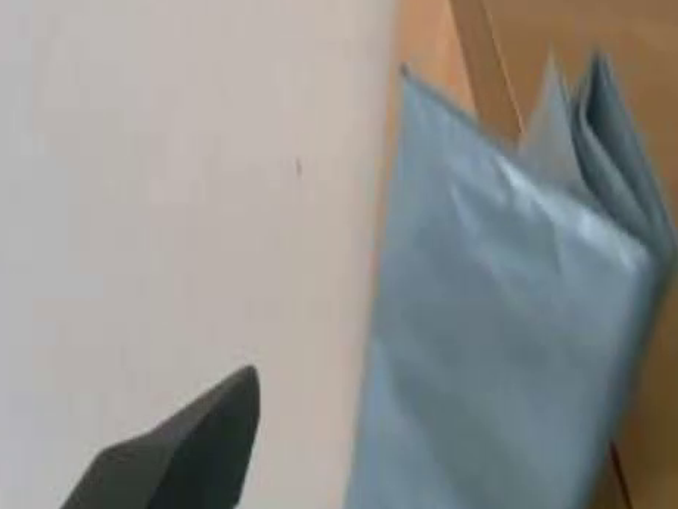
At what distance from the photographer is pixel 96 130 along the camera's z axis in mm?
418

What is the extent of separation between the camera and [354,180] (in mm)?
439

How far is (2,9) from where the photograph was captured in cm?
38.5

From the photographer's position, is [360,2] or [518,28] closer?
[518,28]

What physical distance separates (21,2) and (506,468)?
0.340 meters

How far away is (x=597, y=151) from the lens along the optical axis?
11.8 centimetres

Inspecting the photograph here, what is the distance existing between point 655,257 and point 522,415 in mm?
31

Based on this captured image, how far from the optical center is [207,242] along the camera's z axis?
457 mm

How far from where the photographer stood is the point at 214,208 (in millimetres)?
445

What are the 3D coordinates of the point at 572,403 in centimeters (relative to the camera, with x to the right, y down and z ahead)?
(3.6, 1.7, 10.8)

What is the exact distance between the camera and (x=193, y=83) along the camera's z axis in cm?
40.6

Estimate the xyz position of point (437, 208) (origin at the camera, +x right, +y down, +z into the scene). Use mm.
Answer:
(17, -6, 125)

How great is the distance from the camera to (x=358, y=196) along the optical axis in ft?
1.460

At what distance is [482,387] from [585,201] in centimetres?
3.1

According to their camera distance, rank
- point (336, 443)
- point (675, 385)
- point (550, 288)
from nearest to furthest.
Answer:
point (550, 288), point (675, 385), point (336, 443)

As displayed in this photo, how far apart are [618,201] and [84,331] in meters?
0.431

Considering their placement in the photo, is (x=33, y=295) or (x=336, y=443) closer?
(x=33, y=295)

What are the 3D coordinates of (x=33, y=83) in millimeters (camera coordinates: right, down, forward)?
(-154, -65, 404)

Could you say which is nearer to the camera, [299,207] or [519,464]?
[519,464]

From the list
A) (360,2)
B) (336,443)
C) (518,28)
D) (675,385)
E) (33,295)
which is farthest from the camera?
(336,443)

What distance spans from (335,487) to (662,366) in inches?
17.97

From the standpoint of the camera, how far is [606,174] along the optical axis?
0.371 feet

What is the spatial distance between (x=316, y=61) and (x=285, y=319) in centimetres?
14.3
